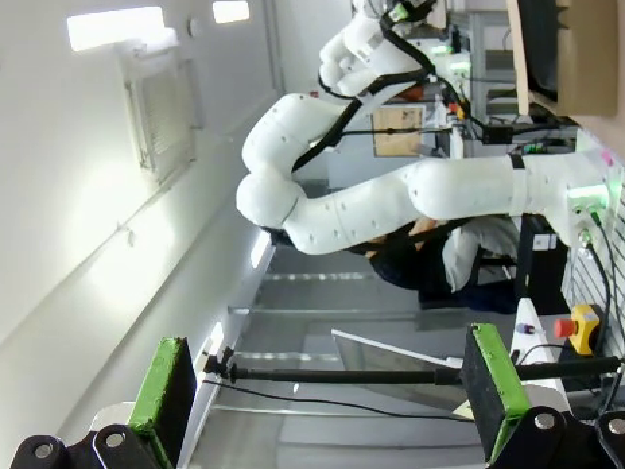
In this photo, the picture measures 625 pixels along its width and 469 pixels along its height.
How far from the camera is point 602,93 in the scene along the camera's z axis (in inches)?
20.00

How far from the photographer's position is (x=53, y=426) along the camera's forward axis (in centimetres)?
194.2

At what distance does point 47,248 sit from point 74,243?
0.630ft

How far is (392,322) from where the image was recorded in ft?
13.615

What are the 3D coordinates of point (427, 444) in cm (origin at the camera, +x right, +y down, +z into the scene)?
(93.2, 168.7, 364.7)

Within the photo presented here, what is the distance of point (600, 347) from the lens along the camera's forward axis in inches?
33.27

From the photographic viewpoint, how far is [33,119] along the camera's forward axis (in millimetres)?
1896

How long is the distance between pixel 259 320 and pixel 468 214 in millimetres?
3538

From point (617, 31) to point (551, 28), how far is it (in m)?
0.093

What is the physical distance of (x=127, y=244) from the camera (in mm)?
2644

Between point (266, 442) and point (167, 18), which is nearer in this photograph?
point (167, 18)

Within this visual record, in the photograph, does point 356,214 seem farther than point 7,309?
No

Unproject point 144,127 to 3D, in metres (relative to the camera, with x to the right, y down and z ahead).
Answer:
(-1.000, -0.636, 2.769)

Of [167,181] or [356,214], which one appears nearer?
[356,214]

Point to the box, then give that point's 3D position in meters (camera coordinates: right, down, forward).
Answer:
[581,19], at (0.314, -0.245, 0.472)

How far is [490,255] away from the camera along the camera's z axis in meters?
3.086

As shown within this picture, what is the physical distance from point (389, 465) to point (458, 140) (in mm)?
2482

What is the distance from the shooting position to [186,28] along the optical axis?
3.368 m
